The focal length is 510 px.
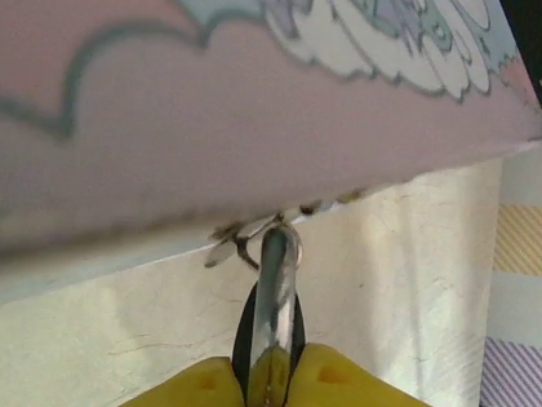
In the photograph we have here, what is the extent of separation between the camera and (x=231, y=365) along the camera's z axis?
8.6 centimetres

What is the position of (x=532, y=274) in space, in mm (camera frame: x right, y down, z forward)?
(328, 89, 641)

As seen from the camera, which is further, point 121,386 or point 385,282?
point 385,282

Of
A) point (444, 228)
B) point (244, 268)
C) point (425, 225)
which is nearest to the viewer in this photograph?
point (244, 268)

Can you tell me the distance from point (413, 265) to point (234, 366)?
0.327 metres

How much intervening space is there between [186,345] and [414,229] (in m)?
0.241

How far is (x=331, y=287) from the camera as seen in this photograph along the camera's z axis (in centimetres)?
28.7

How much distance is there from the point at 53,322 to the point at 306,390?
0.101m

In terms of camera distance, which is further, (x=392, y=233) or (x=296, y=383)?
(x=392, y=233)

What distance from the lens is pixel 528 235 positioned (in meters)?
0.646

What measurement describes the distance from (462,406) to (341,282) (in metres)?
0.353

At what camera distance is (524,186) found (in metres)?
0.652

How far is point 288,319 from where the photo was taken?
0.070 meters

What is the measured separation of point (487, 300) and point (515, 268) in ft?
0.267

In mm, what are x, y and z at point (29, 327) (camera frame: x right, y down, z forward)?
(-69, 35, 142)

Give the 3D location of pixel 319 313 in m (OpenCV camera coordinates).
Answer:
(0.026, 0.060, 0.278)

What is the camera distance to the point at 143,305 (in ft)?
0.578

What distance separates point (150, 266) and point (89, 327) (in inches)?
1.14

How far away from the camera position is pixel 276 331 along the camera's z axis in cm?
6.9

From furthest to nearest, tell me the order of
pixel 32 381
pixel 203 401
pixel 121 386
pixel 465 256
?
pixel 465 256
pixel 121 386
pixel 32 381
pixel 203 401

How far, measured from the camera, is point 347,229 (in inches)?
11.71

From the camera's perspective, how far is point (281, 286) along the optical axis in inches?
2.75

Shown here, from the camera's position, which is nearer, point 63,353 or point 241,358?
point 241,358
